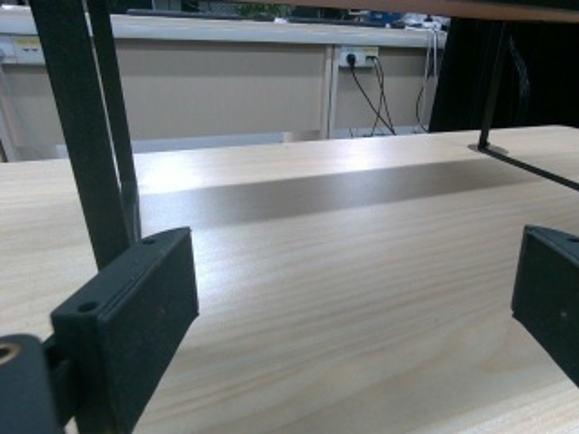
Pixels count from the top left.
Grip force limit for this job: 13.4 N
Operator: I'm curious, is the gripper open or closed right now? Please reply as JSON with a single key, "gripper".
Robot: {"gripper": "open"}
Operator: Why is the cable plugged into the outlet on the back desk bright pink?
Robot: It isn't pink; the cable plugged in there is black.
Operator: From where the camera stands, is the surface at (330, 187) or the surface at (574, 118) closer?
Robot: the surface at (330, 187)
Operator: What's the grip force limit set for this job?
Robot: 13.4 N
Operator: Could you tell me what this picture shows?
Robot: A dark two-jawed gripper faces a light wood-grain table with a black metal frame standing on it, and an office desk with cables and power outlets is in the background.
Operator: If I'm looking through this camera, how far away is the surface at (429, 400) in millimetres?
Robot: 121 millimetres
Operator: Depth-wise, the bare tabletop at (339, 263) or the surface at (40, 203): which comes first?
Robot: the bare tabletop at (339, 263)
